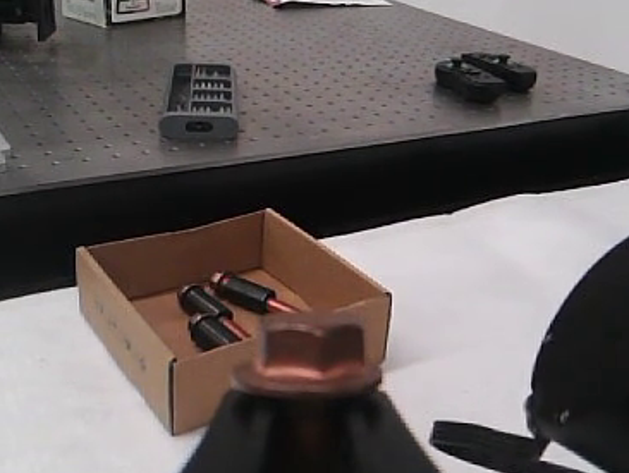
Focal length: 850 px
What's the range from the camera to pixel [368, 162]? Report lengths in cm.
74.2 centimetres.

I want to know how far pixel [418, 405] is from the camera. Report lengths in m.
0.491 metres.

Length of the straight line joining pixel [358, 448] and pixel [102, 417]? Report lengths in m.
0.389 metres.

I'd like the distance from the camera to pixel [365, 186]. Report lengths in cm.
74.9 centimetres.

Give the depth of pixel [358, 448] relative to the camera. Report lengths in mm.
98 millimetres.

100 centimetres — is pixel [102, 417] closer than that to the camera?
Yep.

